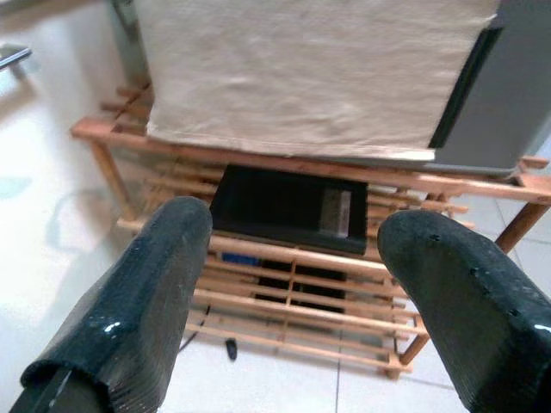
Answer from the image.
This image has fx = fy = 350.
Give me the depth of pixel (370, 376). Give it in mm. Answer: Seen from the camera, pixel (370, 376) lies at a depth of 810 millimetres.
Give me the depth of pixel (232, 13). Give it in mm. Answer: Seen from the camera, pixel (232, 13) lies at a depth of 310 millimetres.
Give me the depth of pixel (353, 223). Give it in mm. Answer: Seen from the camera, pixel (353, 223) lies at a depth of 538 millimetres.
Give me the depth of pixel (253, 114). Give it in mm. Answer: Seen from the camera, pixel (253, 114) lies at a depth of 373 millimetres.
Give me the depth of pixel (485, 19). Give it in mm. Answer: Seen from the camera, pixel (485, 19) lies at a depth of 278 millimetres.
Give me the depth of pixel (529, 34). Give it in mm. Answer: Seen from the camera, pixel (529, 34) lies at a depth of 282 millimetres.
